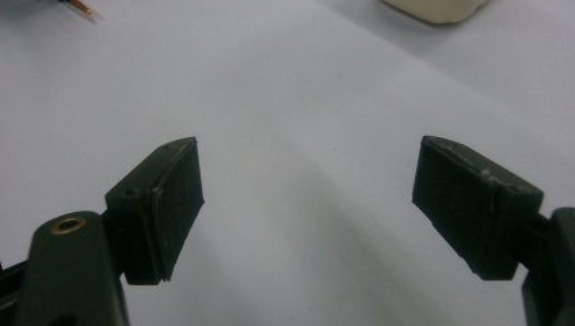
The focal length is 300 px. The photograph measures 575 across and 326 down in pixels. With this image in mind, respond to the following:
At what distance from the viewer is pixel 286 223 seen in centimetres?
15.6

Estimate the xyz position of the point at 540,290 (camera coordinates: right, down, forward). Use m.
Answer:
(0.056, 0.028, 0.065)

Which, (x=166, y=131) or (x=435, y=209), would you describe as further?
(x=166, y=131)

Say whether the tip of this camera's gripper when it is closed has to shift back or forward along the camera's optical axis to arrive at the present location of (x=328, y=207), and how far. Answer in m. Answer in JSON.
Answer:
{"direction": "forward", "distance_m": 0.045}

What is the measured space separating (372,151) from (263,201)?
6.8cm

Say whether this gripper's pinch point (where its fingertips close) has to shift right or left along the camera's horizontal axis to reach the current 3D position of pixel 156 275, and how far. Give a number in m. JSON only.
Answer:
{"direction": "left", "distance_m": 0.041}

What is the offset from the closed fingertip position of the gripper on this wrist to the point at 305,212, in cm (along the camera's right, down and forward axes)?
(0.1, 2.0, 4.5)

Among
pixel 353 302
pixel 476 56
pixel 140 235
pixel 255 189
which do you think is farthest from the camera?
pixel 476 56

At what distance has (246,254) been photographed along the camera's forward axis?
0.494 feet

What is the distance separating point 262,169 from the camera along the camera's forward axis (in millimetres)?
175

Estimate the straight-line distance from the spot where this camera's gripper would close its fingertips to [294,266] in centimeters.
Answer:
5.5

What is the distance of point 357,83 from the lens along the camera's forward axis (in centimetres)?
19.8

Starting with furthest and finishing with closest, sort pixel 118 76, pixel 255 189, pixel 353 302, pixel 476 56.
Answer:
pixel 118 76
pixel 476 56
pixel 255 189
pixel 353 302

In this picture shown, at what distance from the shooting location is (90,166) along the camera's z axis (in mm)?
195

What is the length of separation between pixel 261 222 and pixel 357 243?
0.05 m

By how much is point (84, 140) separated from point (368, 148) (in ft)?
0.64

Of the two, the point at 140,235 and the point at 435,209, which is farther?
the point at 435,209

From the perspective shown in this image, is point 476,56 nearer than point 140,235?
No

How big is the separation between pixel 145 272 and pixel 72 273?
0.02 m

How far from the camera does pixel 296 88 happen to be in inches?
8.01

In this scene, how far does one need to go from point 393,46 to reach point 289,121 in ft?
0.31

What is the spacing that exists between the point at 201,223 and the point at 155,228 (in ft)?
0.32

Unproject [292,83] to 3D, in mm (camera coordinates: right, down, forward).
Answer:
(4, -55, 206)

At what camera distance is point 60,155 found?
0.672 ft

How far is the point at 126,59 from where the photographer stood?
0.25 meters

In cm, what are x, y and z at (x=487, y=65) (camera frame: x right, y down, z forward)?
(13.0, -6.3, 19.0)

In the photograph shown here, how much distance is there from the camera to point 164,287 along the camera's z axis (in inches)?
5.82
